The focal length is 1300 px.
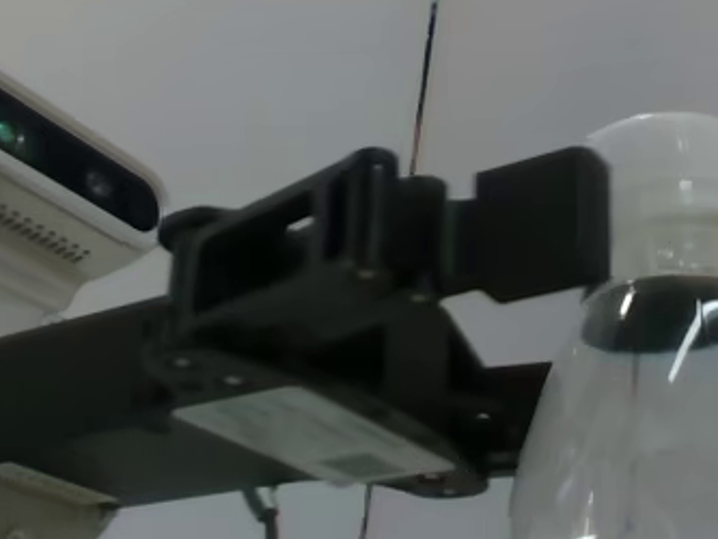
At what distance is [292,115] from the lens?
34.57 inches

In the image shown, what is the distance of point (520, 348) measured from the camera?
768mm

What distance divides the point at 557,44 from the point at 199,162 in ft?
0.780

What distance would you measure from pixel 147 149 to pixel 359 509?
277 millimetres

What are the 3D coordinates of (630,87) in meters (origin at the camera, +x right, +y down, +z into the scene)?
(0.151, -0.101, 0.729)

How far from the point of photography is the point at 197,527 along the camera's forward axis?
832mm

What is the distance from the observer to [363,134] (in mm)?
900

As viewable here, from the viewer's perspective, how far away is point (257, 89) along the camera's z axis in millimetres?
868

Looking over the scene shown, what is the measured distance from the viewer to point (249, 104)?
86.5 cm

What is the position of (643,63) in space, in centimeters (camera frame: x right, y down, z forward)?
(15.7, -11.3, 72.2)

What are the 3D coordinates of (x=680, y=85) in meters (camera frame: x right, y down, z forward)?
(0.170, -0.097, 0.693)

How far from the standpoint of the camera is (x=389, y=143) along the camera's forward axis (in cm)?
90.9

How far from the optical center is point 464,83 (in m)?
0.886

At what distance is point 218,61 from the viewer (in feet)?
2.813

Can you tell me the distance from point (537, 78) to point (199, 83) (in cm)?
21.6
